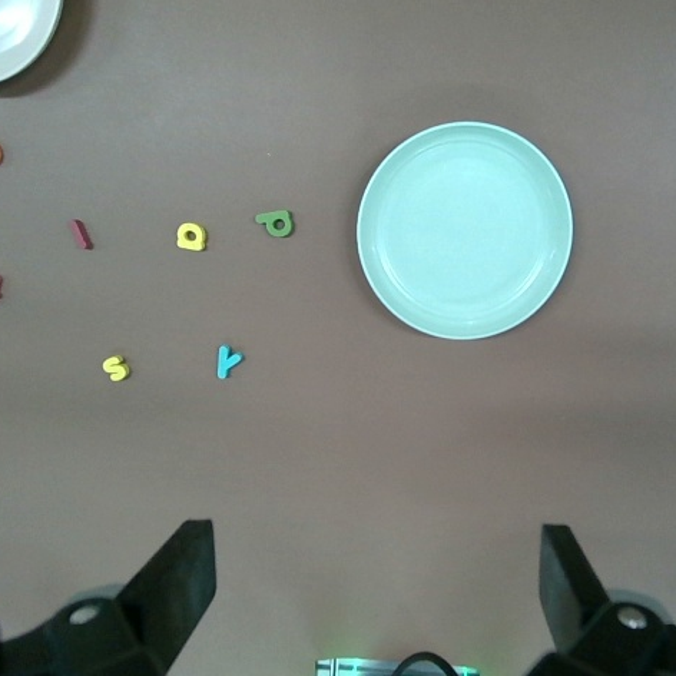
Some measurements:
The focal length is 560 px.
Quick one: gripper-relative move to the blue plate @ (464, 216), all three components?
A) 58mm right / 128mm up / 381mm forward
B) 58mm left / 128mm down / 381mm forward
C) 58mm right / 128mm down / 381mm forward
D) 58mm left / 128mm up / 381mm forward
A) 58mm right / 128mm up / 381mm forward
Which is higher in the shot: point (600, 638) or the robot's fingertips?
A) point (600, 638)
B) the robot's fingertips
B) the robot's fingertips
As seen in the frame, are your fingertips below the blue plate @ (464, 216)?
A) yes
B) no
A) yes
